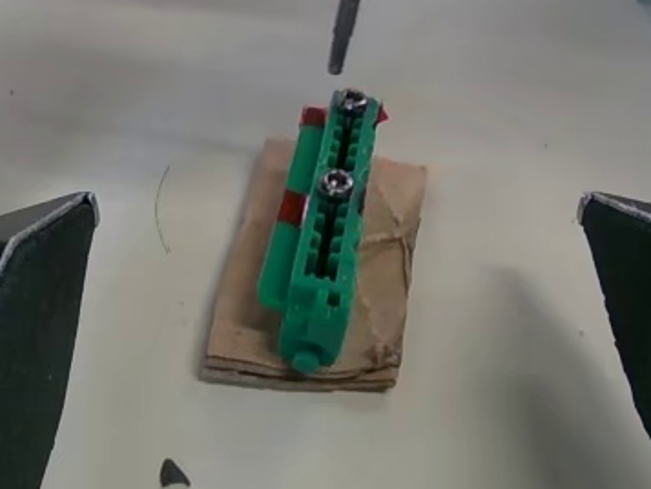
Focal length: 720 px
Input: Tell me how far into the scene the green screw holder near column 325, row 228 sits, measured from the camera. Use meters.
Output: 0.11
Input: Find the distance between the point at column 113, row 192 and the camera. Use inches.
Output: 5
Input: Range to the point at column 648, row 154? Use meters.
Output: 0.15
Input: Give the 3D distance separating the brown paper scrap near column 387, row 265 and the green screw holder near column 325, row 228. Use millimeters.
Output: 13
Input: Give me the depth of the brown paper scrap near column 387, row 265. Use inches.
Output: 4
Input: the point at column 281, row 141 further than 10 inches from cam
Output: No
